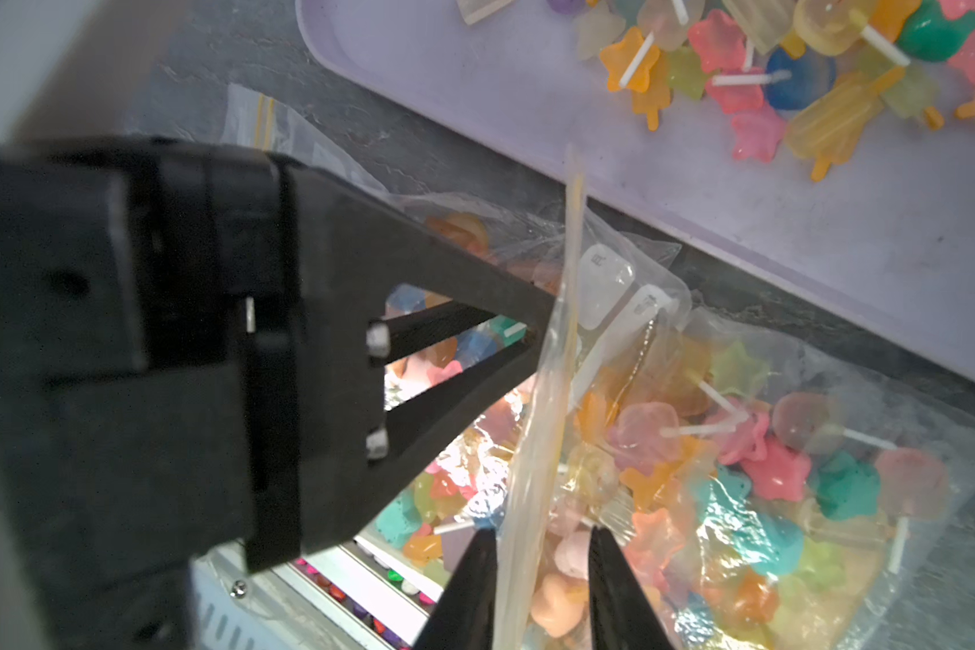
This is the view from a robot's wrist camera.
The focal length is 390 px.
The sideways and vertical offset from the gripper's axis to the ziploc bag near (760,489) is 0.081 m to the right and 0.022 m down.
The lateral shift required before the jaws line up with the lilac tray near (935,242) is 0.140 m to the right.
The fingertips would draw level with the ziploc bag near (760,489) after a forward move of 0.041 m.
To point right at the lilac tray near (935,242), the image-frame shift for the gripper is up.
